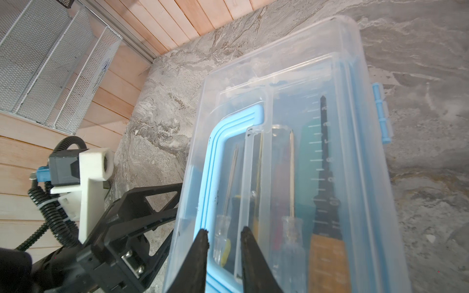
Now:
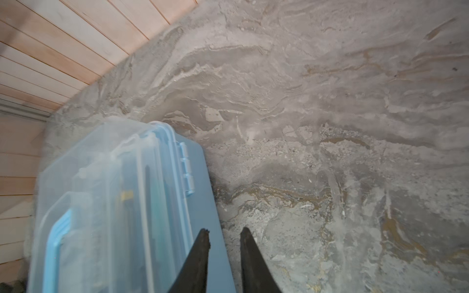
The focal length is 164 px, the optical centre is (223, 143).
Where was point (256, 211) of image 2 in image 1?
[443, 204]
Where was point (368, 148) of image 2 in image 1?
out of view
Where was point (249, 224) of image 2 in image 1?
[422, 216]
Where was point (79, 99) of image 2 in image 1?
[190, 46]
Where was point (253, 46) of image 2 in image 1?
out of view
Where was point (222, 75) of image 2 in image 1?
[409, 32]
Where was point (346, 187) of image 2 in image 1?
out of view
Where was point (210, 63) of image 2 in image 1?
[389, 18]
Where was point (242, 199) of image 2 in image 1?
[415, 182]
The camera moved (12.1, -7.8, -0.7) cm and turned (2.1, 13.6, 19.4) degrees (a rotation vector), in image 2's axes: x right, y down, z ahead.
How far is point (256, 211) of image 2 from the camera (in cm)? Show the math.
In image 1: (443, 204)
Lens distortion: small
Without the rotation = (443, 204) rotated by (-2.1, -13.6, -19.4) degrees = (366, 142)
Disparity in x = 366 - 256 = 110 px
Pixels from centre = 366 - 223 = 143 px
Depth = (focal length * move right - pixels from centre * move ahead) / disparity = (164 * 12.1 - 143 * (-0.7)) / 110 = (1984.4 - (-100.1)) / 110 = 2084.5 / 110 = 18.9 cm
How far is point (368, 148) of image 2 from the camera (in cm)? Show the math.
In image 1: out of view, so can't triangulate
Depth by eye ≈ 15.3 cm
